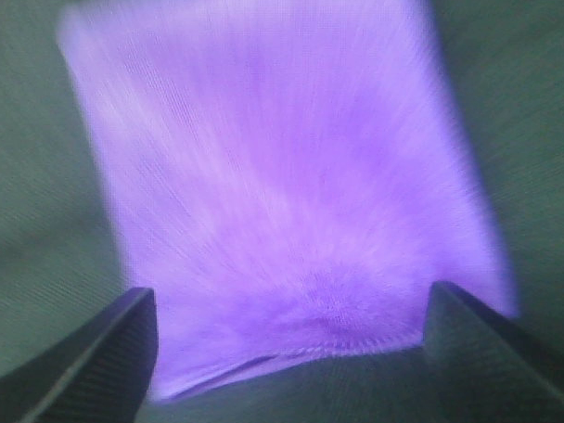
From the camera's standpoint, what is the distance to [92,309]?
0.771ft

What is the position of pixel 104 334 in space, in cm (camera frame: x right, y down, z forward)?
(-3.5, 2.4, 9.3)

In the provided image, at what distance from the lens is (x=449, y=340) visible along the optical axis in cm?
10.6

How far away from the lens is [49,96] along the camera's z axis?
0.237 meters

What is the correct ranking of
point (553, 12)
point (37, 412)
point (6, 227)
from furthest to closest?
point (6, 227) → point (553, 12) → point (37, 412)

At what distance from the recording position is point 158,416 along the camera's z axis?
23.1cm

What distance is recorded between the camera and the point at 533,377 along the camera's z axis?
7.6 centimetres

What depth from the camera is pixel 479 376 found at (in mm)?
94

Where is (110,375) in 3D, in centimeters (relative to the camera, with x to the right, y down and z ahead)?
(-3.4, 3.2, 9.4)

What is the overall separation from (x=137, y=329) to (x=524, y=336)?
0.080 metres

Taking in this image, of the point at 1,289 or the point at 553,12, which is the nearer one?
the point at 553,12

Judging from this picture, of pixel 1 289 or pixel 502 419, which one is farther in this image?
pixel 1 289

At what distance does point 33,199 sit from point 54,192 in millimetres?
13

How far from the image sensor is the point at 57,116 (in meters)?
0.237

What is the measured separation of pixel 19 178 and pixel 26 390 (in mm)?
202

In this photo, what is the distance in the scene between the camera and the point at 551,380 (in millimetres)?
74

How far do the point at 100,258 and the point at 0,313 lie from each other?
6.5cm
